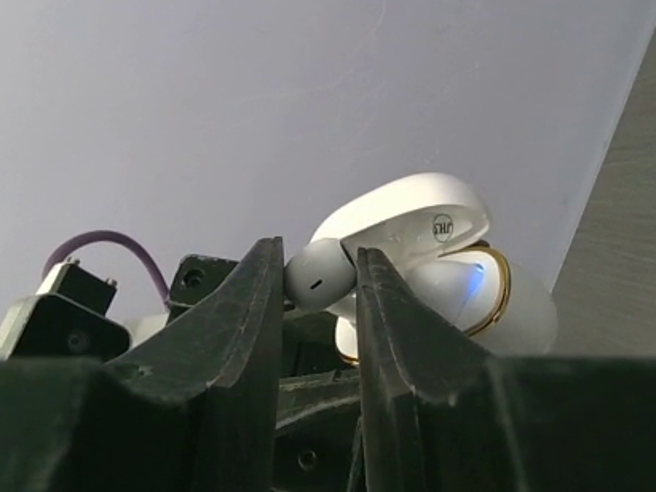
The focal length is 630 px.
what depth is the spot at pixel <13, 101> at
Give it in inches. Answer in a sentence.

The spot at pixel <13, 101> has a depth from the camera of 24.4in.

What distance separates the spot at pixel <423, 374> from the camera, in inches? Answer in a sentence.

Measured from the camera, the spot at pixel <423, 374> is 3.0in away.

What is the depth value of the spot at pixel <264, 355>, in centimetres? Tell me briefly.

The spot at pixel <264, 355> sits 10.8cm from the camera.

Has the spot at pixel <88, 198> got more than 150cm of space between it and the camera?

no

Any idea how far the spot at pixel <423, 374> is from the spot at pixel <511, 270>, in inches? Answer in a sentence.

The real-world distance between the spot at pixel <423, 374> and the spot at pixel <511, 270> is approximately 2.4in.

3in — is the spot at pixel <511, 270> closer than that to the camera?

no

